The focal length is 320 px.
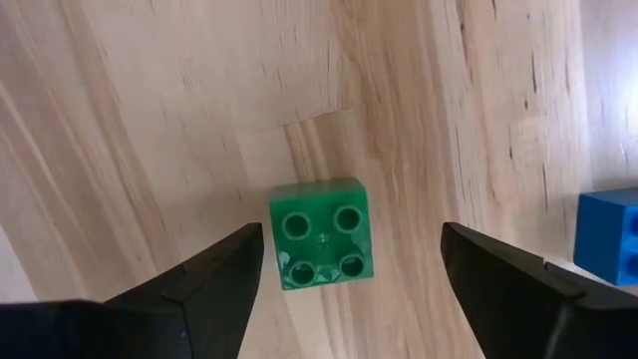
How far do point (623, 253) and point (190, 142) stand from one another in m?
0.168

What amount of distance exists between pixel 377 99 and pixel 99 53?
0.098 meters

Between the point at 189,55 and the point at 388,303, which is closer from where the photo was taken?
the point at 189,55

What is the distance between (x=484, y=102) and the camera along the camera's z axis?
0.413 ft

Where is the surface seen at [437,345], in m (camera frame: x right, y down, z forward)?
(0.050, 0.074, 0.144)

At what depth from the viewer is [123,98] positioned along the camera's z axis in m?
0.113

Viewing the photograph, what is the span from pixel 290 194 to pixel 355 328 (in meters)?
0.069

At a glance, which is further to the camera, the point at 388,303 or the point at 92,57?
the point at 388,303

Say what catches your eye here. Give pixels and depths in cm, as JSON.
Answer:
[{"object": "blue block", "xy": [609, 234], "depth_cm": 12.6}, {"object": "small square green block", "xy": [321, 234], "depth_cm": 11.1}]

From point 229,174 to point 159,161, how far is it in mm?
25

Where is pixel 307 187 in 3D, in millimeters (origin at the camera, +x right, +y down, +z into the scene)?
(-7, 3, 118)

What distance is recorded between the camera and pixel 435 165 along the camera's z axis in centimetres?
12.9

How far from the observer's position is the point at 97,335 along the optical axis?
0.039 metres

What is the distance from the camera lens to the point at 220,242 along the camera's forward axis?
88mm

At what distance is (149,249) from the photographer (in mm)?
123

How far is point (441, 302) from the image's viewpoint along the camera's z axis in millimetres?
140

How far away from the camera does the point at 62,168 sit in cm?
11.5
